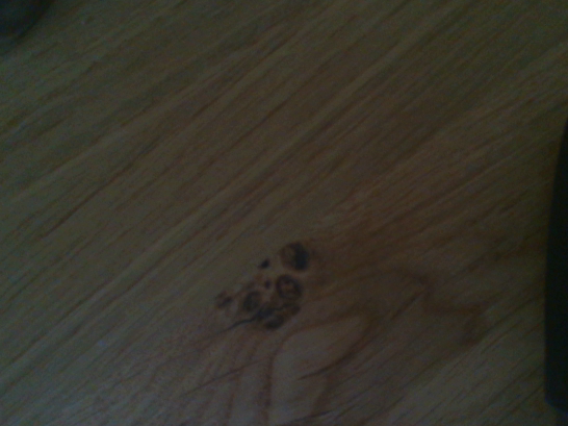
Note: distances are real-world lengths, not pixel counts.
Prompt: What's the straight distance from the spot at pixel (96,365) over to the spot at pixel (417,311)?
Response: approx 8.2cm

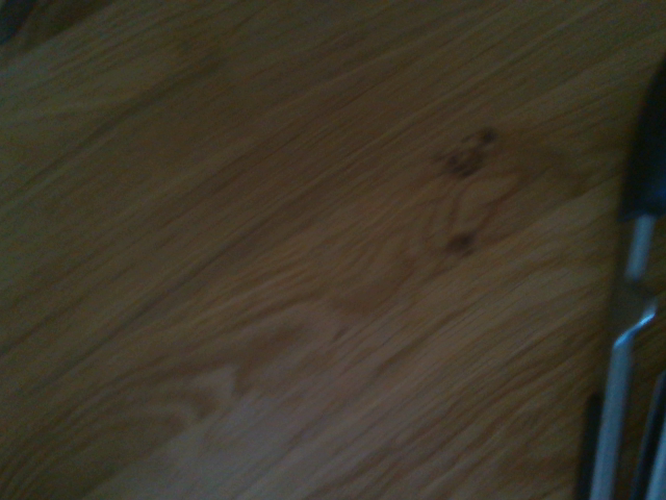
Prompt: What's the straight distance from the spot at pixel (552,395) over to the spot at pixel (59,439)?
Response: approx 20.6cm

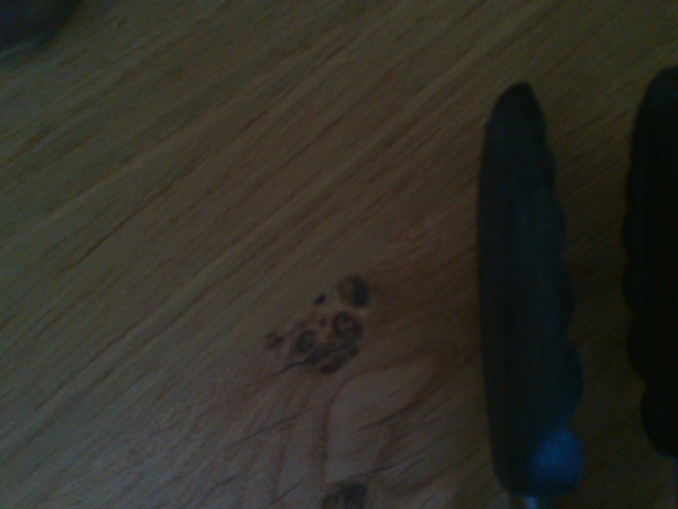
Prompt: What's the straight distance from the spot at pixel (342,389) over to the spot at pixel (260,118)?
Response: approx 6.5cm

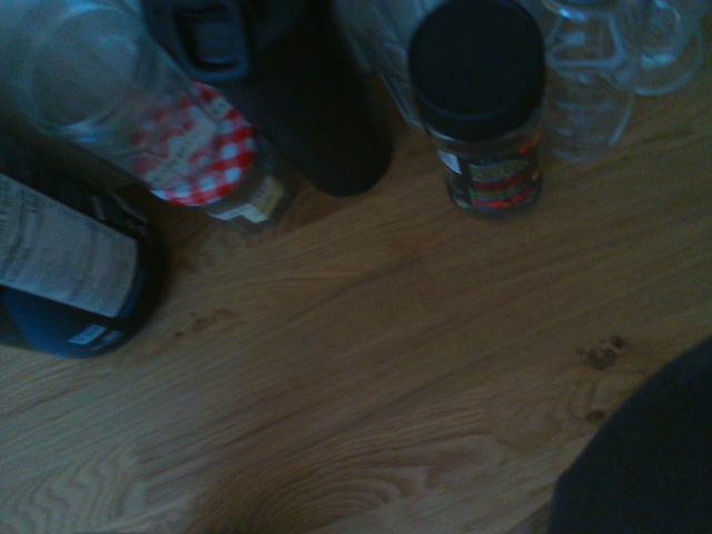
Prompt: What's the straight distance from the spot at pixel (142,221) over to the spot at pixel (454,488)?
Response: approx 26.7cm

